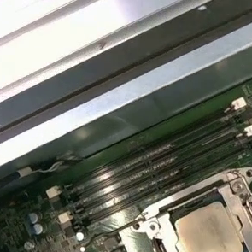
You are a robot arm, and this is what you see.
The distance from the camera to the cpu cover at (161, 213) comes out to 9.6 inches.
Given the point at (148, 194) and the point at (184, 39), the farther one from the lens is the point at (148, 194).
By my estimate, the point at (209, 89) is 8.8 inches from the camera.
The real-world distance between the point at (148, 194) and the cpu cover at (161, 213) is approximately 0.7 inches.
